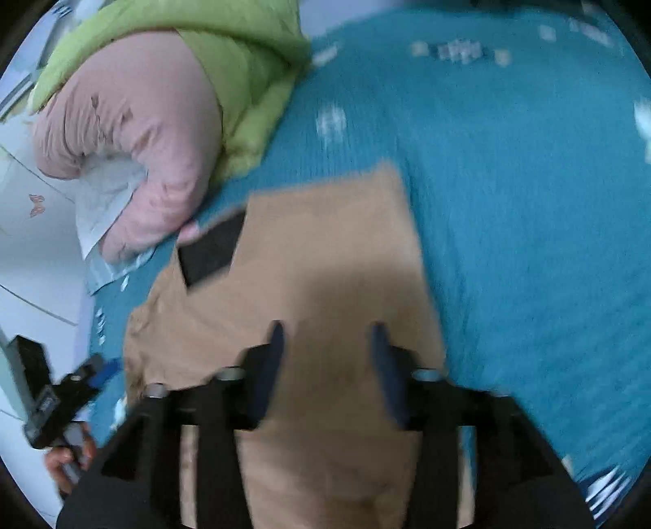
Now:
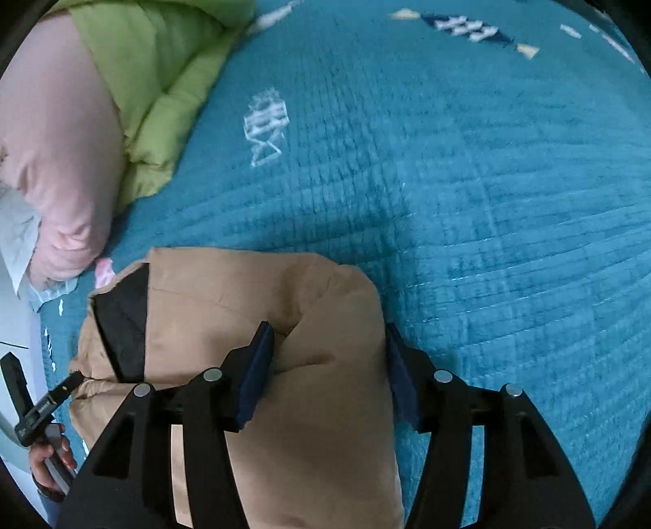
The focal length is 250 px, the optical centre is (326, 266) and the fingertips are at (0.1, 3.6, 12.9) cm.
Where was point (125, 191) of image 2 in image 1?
[219, 173]
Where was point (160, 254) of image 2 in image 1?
[254, 201]
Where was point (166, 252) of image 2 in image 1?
[264, 199]
